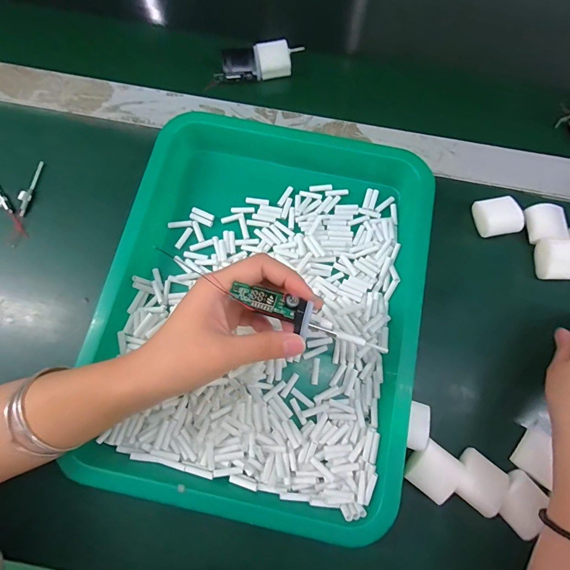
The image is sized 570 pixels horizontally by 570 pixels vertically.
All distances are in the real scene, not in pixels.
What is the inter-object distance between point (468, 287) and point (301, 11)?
1.051 m

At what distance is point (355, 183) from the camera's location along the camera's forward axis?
35.8 centimetres

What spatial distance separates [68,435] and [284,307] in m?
0.164

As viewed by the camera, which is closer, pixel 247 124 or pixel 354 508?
pixel 354 508

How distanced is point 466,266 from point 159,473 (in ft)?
1.049

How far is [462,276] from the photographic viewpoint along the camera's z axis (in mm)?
336

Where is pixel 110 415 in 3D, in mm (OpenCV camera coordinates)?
(-113, 85, 232)

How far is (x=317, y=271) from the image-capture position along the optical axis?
327mm

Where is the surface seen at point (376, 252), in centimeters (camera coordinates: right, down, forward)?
(8.5, -3.0, 33.2)

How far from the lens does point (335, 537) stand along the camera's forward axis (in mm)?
257

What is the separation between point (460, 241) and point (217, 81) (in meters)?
0.312

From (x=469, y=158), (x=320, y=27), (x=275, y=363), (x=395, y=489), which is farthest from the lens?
(x=320, y=27)

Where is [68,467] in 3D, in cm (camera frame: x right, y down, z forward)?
(-15.7, 13.2, 25.9)

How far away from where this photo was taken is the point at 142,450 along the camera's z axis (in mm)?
281

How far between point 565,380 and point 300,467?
0.694 ft

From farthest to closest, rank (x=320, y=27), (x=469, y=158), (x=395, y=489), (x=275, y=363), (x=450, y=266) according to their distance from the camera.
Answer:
1. (x=320, y=27)
2. (x=469, y=158)
3. (x=450, y=266)
4. (x=275, y=363)
5. (x=395, y=489)

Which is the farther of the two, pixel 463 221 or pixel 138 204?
pixel 463 221

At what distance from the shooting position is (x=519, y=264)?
34.2cm

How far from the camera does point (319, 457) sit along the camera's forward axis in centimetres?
28.2

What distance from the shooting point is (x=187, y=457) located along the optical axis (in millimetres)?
280

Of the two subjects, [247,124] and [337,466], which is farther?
[247,124]

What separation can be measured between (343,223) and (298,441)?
0.198 meters

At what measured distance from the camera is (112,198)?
1.393 feet
